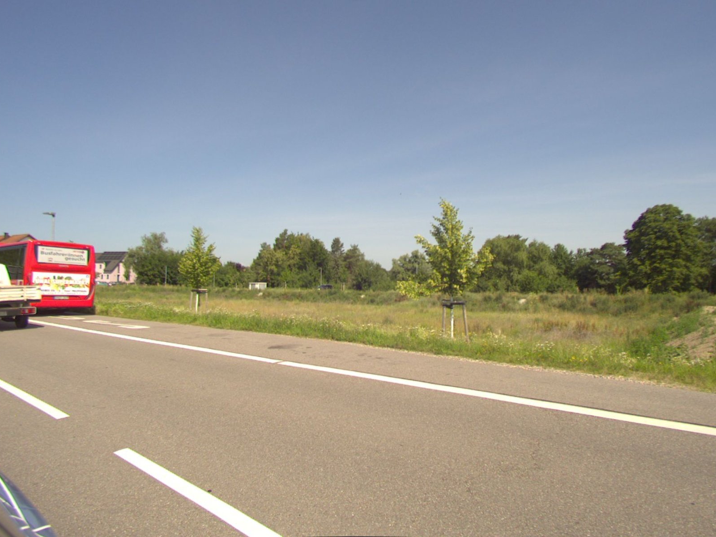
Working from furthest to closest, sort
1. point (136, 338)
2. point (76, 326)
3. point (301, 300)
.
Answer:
point (301, 300)
point (76, 326)
point (136, 338)

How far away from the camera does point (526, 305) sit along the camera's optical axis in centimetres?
4992

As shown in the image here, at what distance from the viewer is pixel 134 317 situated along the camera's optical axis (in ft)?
60.0

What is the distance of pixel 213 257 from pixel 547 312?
39.2 m

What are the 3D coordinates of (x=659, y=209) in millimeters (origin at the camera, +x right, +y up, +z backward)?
(41337, 7842, -61019)

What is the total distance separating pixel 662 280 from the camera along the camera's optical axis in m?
58.4

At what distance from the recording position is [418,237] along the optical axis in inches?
473

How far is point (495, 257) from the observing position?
36.5 ft

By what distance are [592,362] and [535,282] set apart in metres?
45.7

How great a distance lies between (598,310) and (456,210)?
39.7 meters

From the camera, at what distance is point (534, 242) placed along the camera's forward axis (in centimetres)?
7538

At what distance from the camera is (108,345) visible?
10033mm

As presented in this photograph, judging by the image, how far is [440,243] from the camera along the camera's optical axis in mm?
12446

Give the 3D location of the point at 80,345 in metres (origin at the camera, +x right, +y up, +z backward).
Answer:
(-6.20, -1.68, -10.01)

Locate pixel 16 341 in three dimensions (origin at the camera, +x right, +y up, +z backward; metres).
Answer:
(-8.26, -1.72, -10.85)

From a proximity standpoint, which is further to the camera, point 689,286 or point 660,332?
point 689,286

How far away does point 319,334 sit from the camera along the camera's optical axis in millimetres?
12090

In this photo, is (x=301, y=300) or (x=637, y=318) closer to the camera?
(x=637, y=318)

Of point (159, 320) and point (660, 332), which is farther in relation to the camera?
point (660, 332)

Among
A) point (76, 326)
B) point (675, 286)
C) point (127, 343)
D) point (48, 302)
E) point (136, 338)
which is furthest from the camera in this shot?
point (675, 286)

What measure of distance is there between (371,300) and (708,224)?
2323 inches

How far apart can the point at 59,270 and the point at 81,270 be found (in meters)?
0.80

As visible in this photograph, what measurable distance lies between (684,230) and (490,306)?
29709 millimetres
